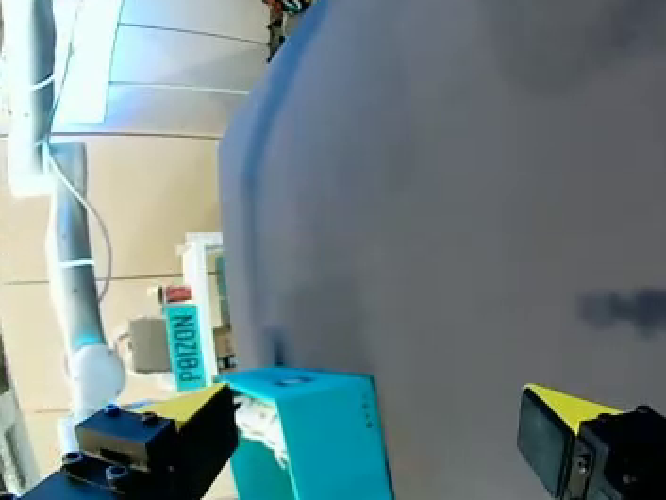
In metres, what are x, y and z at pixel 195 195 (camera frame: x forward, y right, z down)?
(2.275, -0.828, -0.320)

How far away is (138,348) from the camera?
172.2cm

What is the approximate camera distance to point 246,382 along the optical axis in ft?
2.04

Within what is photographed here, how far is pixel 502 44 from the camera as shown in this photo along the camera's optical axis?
313mm

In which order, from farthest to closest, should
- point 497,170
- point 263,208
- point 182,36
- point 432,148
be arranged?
point 182,36
point 263,208
point 432,148
point 497,170

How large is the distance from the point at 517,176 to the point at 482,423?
0.800 feet

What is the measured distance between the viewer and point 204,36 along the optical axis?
7.799 feet

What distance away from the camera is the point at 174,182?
220.1 centimetres

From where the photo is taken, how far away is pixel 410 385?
0.45 meters

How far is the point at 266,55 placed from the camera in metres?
2.63

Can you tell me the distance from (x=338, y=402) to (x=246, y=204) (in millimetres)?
584

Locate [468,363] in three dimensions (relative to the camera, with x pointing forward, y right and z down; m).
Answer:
(0.370, 0.133, 0.114)

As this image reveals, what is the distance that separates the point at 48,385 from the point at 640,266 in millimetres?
2633

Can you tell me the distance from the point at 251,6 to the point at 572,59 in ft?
9.77

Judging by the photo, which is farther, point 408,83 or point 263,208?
point 263,208

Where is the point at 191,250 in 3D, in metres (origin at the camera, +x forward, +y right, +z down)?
(1.853, -0.688, 0.002)

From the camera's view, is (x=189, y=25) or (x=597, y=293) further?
(x=189, y=25)

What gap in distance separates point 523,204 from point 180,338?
5.667 feet

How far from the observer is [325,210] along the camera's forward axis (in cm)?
60.7

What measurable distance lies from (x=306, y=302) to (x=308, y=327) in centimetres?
4.2

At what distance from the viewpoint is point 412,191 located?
0.43 m

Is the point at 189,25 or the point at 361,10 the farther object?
the point at 189,25

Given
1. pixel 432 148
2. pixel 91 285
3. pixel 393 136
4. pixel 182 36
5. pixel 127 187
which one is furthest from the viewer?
pixel 182 36
